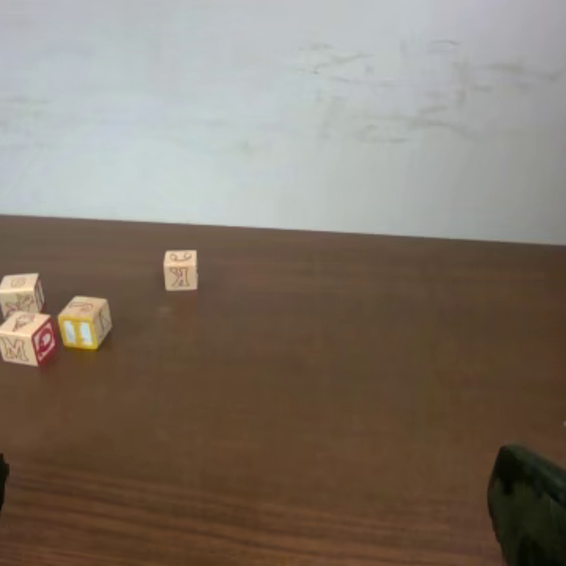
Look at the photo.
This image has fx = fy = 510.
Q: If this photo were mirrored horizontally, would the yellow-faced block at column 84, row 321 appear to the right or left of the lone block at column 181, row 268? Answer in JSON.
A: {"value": "right"}
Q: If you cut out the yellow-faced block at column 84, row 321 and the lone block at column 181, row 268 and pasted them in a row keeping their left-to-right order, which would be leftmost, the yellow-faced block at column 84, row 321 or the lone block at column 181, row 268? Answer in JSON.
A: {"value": "the yellow-faced block"}
